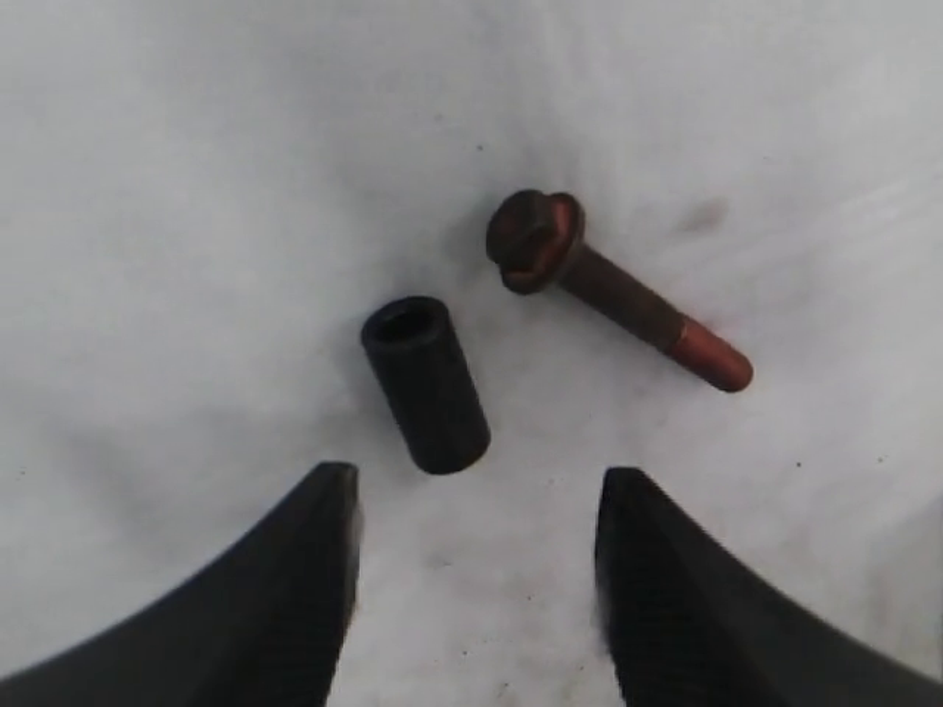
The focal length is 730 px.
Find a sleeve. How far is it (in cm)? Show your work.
Location: (425, 383)
Edge pixels: (386, 400), (469, 370)
Apparent span = √((469 − 386)² + (400 − 370)²) = 88 px
Real span ≈ 1.7 cm
Depth = focal length × real span ÷ apparent span = 730 × 1.7 ÷ 88 = 14.1 cm
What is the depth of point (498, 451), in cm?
17.4
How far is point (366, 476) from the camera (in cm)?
16.9
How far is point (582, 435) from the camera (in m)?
0.176
